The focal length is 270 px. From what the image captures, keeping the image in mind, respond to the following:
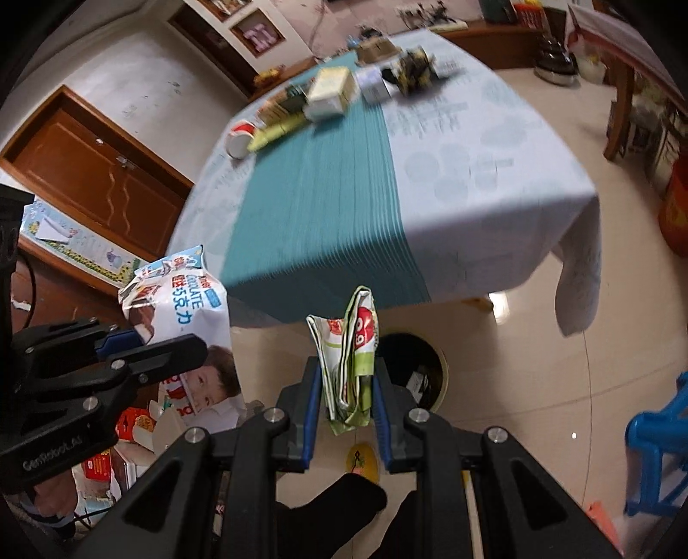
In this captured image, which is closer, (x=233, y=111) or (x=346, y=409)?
(x=346, y=409)

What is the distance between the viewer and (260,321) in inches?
15.15

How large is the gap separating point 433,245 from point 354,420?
15.6cm

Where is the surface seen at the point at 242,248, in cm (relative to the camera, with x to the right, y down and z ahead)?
(-12.4, -5.8, 29.9)

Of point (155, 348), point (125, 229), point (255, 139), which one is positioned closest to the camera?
point (155, 348)

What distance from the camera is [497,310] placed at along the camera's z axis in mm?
704

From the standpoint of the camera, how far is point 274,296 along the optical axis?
0.989ft

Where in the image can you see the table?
(473, 172)

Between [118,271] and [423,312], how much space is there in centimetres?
190.4

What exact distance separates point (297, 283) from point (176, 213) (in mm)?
2396

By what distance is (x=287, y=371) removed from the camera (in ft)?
3.266

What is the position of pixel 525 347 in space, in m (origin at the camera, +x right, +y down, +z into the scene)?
(0.525, 0.149, 0.626)

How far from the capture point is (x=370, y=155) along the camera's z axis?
0.837 ft

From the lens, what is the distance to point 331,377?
11.1 cm

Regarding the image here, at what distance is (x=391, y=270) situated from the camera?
0.799ft

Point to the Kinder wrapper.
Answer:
(185, 301)

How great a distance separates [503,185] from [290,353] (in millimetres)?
966

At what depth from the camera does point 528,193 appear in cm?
16.0

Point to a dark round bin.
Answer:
[419,367]

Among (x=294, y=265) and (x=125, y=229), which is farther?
(x=125, y=229)
